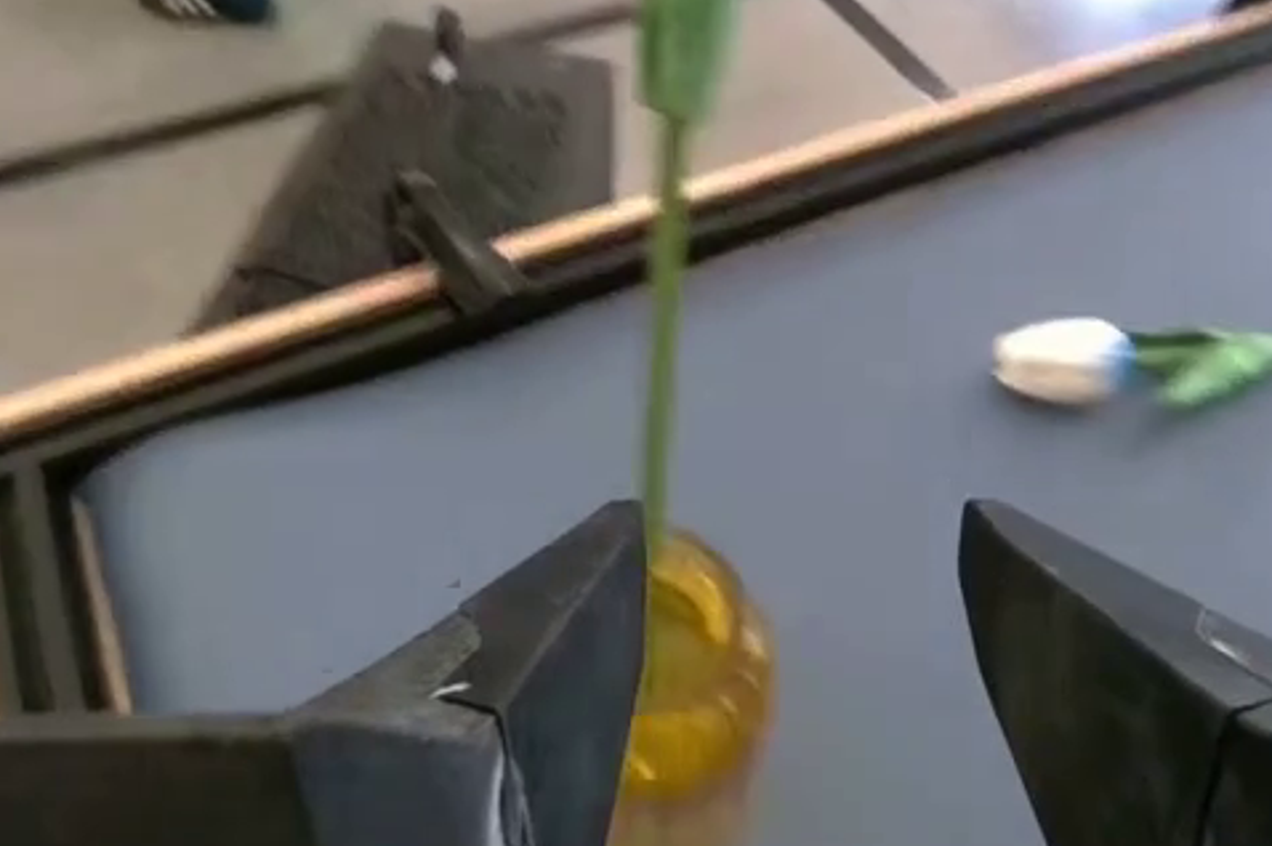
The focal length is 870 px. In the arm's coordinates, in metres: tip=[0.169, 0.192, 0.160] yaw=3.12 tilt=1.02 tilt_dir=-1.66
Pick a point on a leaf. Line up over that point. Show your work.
Leaf: pixel (1238, 360)
Where the gripper would land: (737, 714)
Error right in the picture ≈ 0.217 m
Error up in the picture ≈ 0.176 m
Picture right, in the arm's axes = (cos(yaw), sin(yaw)) = (cos(3.12), sin(3.12)) = (-1.000, 0.022)
Picture up, in the arm's axes = (-sin(yaw), cos(yaw)) = (-0.022, -1.000)
Move = error right × picture right + error up × picture up = 0.217 × (-1.000, 0.022) + 0.176 × (-0.022, -1.000) = (-0.221, -0.171) m
Target = tip + move = (0.169, 0.192) + (-0.221, -0.171) = (-0.052, 0.021) m
Length of the move = √((-0.221)² + (-0.171)²) = 0.279 m
Already lined up (within 0.02 m)? 0.279 ≥ 0.02, so no
